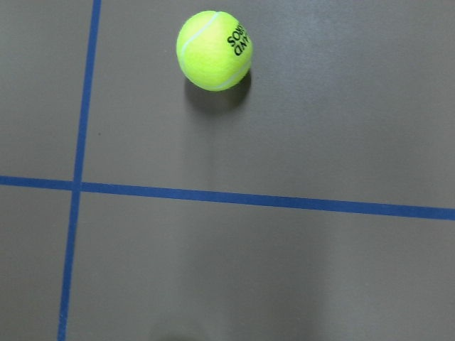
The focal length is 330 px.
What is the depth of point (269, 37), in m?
0.33
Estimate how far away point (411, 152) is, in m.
0.29
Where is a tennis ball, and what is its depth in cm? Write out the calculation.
Pixel: (214, 47)
Edge pixels: (176, 50), (252, 50)
Apparent size = 252 - 176 = 76 px
Real size ~ 6.6 cm
Depth = focal length * real size / apparent size = 330 * 6.6 / 76 = 28.7 cm
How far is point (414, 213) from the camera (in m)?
0.29
